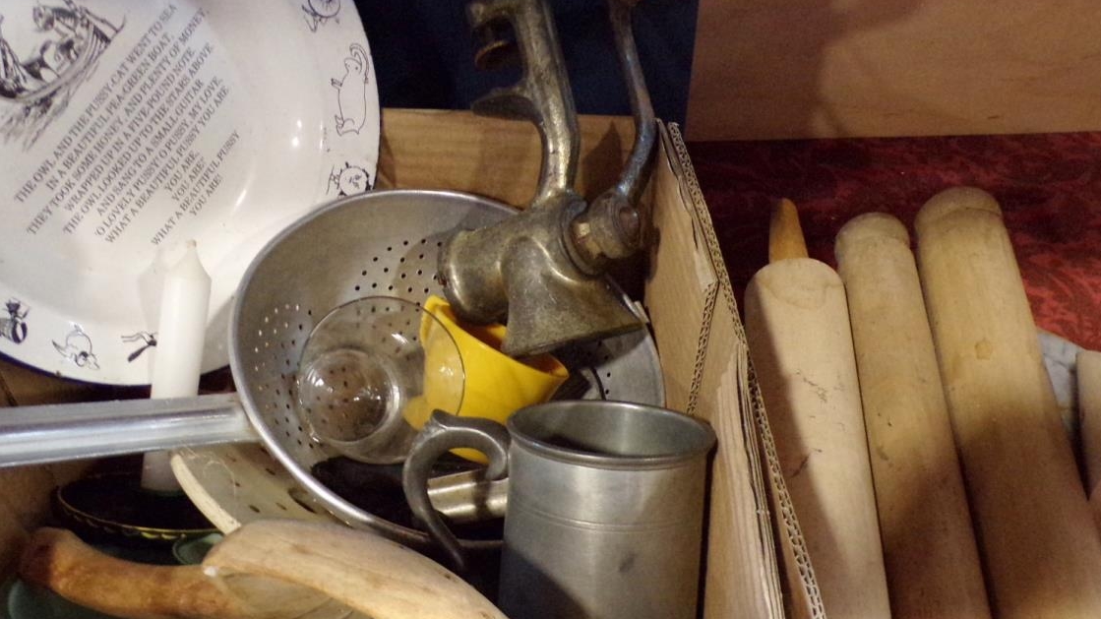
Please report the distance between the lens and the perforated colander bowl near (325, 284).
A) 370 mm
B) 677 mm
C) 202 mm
B) 677 mm
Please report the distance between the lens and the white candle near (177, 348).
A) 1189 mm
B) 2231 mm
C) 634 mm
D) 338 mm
C) 634 mm
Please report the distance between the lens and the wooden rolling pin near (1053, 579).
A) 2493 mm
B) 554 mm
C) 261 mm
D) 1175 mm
B) 554 mm
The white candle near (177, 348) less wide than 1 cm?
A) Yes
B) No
B) No
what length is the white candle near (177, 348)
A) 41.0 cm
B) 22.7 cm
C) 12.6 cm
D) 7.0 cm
C) 12.6 cm
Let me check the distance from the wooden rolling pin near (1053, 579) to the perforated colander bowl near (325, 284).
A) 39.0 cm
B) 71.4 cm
A) 39.0 cm
